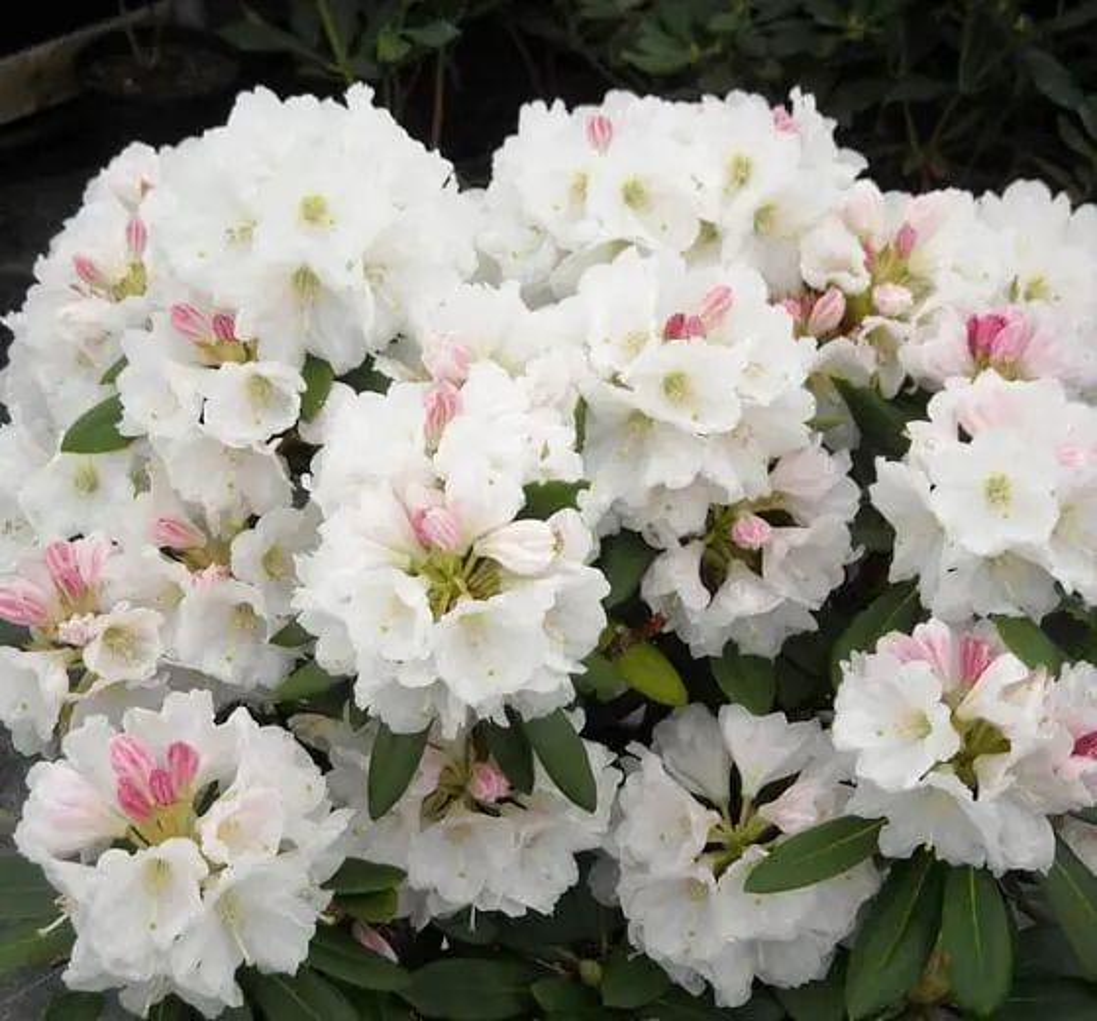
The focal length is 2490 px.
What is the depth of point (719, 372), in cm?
116.6
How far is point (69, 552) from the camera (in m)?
1.201
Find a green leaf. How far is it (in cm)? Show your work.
Location: (976, 941)
Opposite edges: (968, 866), (984, 1016)
Size in the image = √((984 - 968)² + (1016 - 866)²) = 151 px
True size ≈ 7.0 cm
Distance from the camera = focal length × true size / size in the image = 2490 × 7.0 / 151 = 115.4 cm
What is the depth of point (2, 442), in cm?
128.4
